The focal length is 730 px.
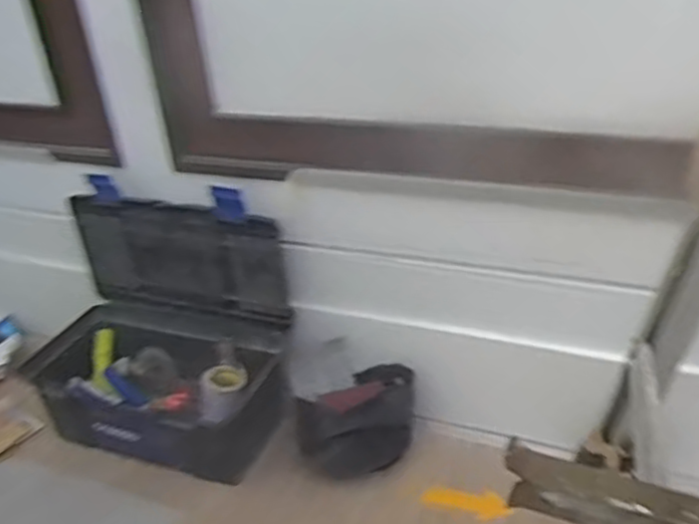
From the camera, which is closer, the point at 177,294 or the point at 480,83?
the point at 480,83

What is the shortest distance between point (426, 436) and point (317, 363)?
0.670ft

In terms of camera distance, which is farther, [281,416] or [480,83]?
[281,416]

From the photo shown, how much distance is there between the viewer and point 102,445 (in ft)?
3.945

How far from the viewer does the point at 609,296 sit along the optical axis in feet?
3.135

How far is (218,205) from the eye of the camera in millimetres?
1093

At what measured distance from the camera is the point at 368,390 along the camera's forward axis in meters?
1.122

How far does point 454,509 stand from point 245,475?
32.2cm

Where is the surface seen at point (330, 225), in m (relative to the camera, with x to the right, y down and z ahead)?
(-0.027, -0.054, 1.072)

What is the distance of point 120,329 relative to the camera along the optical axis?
131.0 centimetres

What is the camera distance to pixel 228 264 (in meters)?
1.152

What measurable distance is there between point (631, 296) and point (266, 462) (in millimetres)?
600

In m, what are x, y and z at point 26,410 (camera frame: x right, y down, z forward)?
(-0.571, 0.262, 1.295)

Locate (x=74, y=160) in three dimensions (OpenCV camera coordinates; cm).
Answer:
(-45.3, -16.8, 120.8)

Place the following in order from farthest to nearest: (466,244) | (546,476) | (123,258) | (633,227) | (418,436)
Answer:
(123,258) → (418,436) → (466,244) → (633,227) → (546,476)

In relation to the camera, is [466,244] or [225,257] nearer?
[466,244]

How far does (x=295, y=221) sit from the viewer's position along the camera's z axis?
1.083 meters

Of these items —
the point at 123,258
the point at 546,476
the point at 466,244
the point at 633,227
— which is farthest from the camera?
the point at 123,258

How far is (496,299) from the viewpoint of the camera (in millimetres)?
1029

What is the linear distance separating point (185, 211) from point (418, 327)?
15.71 inches

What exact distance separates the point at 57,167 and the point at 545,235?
80.7cm

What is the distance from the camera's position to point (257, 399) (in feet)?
3.752

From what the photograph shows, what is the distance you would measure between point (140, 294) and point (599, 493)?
86.8 cm
